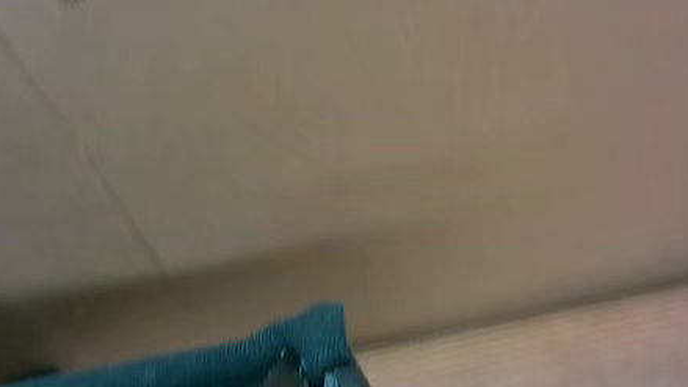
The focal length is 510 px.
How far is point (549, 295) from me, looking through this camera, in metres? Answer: 0.635
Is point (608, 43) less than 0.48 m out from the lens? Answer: yes
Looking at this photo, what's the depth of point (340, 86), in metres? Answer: 0.355
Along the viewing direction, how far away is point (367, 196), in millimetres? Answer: 445
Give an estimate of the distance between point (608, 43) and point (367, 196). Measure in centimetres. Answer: 21.5
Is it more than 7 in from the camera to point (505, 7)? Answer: yes
